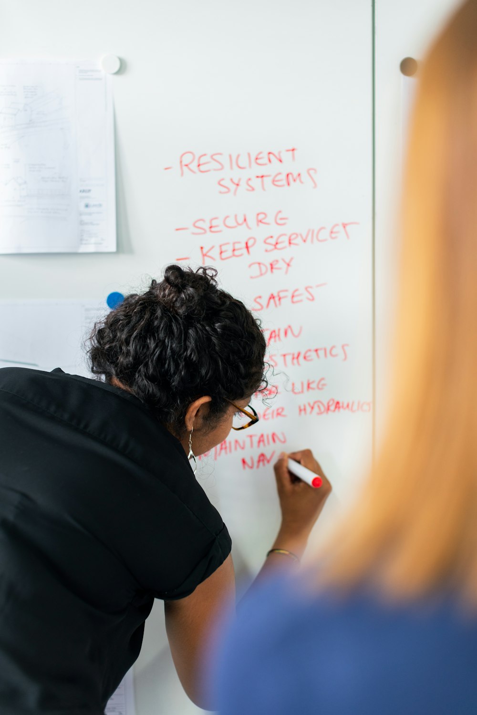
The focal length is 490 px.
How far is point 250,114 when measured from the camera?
88cm

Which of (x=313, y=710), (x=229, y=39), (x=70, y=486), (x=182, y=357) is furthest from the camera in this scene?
(x=229, y=39)

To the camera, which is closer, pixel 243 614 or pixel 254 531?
pixel 243 614

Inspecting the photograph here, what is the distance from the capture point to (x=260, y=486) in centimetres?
95

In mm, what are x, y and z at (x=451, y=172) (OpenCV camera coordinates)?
(117, -102, 270)

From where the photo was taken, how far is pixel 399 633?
0.27 m

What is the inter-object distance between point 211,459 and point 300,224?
469mm

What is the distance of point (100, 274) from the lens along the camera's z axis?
0.89 m

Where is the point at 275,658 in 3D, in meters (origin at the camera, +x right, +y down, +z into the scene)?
(0.02, 0.17, 0.28)

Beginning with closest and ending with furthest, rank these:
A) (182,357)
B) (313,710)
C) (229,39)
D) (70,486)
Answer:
(313,710) < (70,486) < (182,357) < (229,39)

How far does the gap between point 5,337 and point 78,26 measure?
0.55 m

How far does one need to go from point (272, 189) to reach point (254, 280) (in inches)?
6.6

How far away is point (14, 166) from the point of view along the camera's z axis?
0.85 m

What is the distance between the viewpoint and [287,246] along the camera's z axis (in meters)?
0.91

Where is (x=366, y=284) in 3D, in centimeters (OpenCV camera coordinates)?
(24, -14, 94)

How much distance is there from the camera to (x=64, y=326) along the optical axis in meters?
0.89

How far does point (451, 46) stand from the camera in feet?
0.91

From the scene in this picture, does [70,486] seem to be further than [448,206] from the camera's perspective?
Yes

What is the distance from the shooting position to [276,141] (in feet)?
2.90

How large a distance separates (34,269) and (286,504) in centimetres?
64

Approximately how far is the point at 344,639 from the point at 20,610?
1.35ft

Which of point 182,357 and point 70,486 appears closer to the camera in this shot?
point 70,486

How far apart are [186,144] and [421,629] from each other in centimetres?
82
